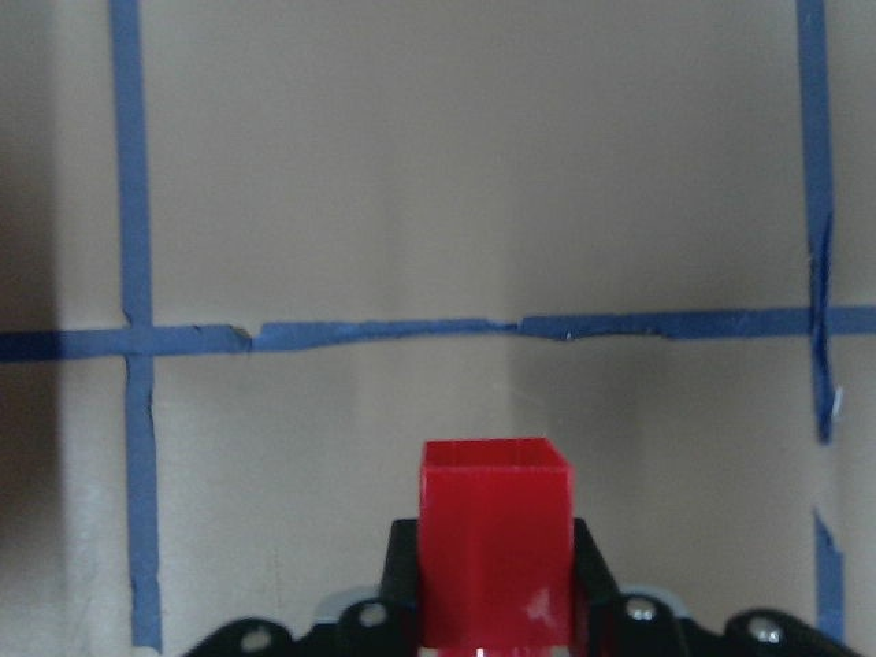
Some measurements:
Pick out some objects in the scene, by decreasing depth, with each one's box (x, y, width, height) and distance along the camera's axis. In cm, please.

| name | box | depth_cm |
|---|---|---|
| blue tape | [797, 0, 38, 443] | 22.3 |
| blue tape | [0, 307, 876, 56] | 22.3 |
| blue tape | [814, 513, 31, 129] | 22.3 |
| blue tape | [110, 0, 42, 326] | 21.6 |
| blue tape | [126, 356, 36, 297] | 21.6 |

